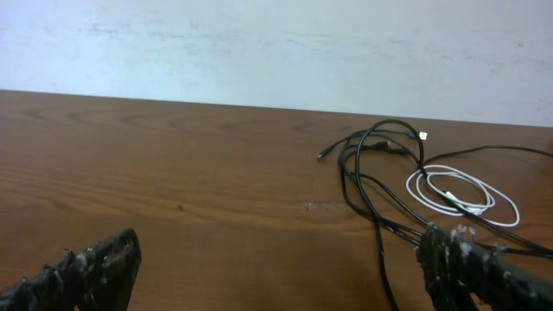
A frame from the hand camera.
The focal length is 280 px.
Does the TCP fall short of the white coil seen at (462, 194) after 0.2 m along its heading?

Yep.

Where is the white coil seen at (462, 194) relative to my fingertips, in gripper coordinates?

258 mm to the right, 138 mm down and 255 mm forward.

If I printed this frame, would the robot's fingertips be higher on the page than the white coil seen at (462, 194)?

Nope.

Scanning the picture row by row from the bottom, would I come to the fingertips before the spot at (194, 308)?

Nope.

